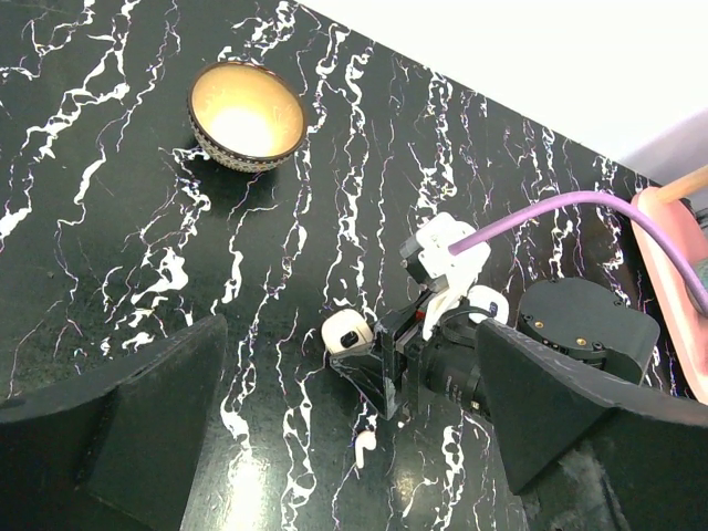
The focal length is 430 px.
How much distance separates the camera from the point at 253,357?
1.252ft

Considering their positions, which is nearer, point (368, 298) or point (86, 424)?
point (86, 424)

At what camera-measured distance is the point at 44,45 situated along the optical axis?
0.40 metres

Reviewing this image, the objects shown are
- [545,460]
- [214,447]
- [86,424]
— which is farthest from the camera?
[214,447]

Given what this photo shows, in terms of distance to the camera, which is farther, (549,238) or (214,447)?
(549,238)

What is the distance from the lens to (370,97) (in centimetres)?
56.2

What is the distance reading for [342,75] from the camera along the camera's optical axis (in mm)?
554

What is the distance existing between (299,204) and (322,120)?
0.12m

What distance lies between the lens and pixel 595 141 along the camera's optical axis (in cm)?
73.7

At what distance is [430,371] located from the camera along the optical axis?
0.32m

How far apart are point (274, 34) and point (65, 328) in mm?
411

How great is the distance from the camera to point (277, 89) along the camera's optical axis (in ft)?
1.41

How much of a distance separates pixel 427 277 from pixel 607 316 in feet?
0.34

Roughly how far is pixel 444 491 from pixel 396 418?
8.3 centimetres

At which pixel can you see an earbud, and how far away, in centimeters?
[365, 446], 38.9 centimeters

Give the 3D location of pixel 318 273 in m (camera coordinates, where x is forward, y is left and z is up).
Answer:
(0.438, 0.038, -0.004)

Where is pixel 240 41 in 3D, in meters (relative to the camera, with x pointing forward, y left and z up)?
(0.503, 0.135, 0.268)

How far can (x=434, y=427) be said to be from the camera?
0.43 m
